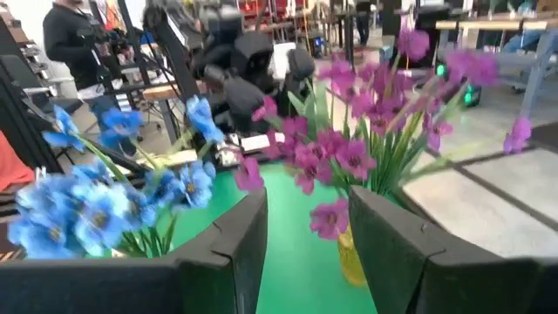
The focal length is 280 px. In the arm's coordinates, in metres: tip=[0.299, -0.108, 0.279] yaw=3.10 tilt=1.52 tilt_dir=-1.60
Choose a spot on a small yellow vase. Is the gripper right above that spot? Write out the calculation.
Small yellow vase: pixel (351, 267)
Going straight down, the gripper lands: below the image
Offset right in the image ≈ 0.065 m
Offset up in the image ≈ 0.200 m
Image right, in the arm's axes = (cos(yaw), sin(yaw)) = (cos(3.10), sin(3.10)) = (-0.999, 0.042)
Image up, in the arm's axes = (-sin(yaw), cos(yaw)) = (-0.042, -0.999)
Move = offset right × image right + offset up × image up = 0.065 × (-0.999, 0.042) + 0.200 × (-0.042, -0.999) = (-0.073, -0.197) m
Target = tip + move = (0.299, -0.108) + (-0.073, -0.197) = (0.226, -0.305) m
Length of the move = √((-0.073)² + (-0.197)²) = 0.210 m
Lined up (within 0.02 m)? 0.210 ≥ 0.02, so no
